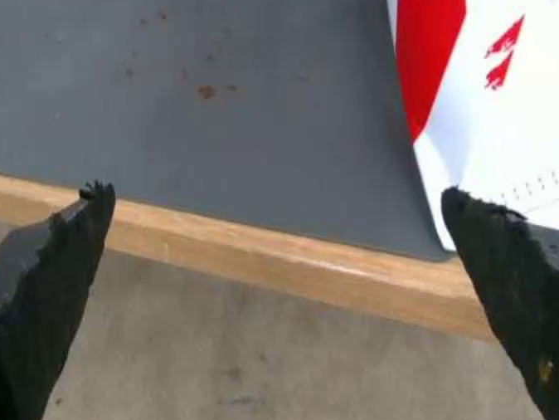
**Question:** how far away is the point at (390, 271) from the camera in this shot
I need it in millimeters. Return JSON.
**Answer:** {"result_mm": 237}

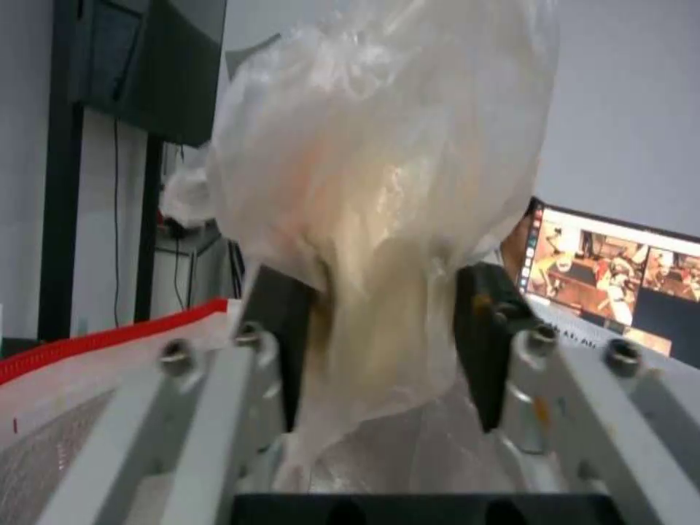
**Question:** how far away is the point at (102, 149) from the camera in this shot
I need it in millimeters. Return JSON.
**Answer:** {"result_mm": 1019}

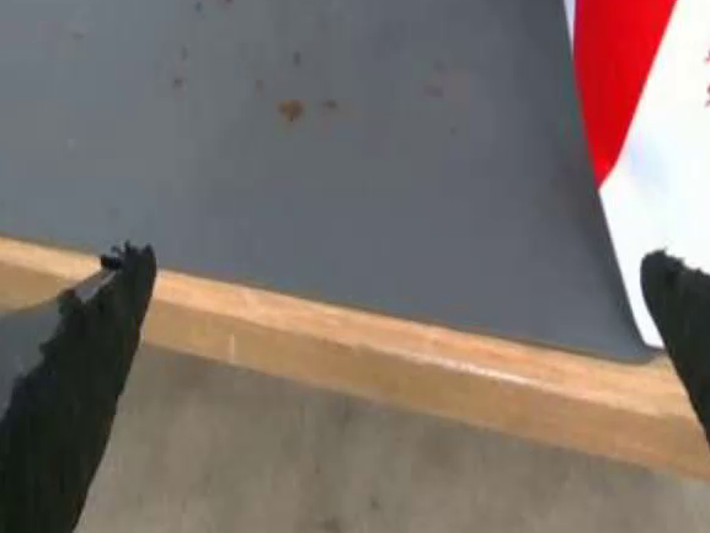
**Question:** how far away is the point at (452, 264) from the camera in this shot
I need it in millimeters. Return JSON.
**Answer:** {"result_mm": 264}

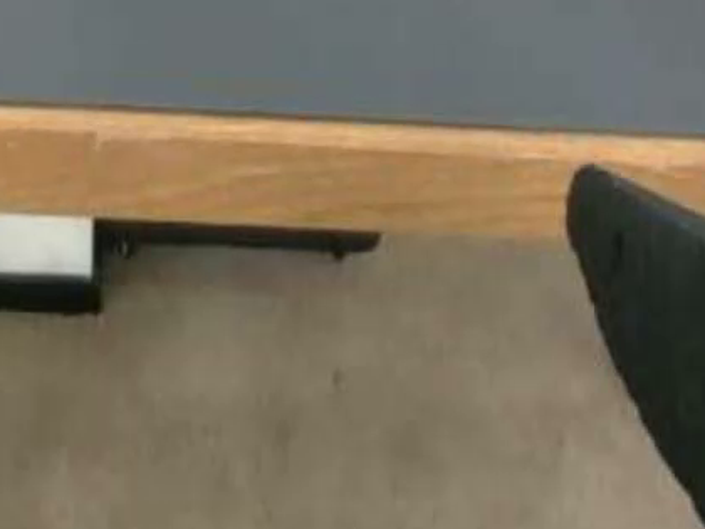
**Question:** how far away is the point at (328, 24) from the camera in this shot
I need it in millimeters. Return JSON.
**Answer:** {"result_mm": 235}

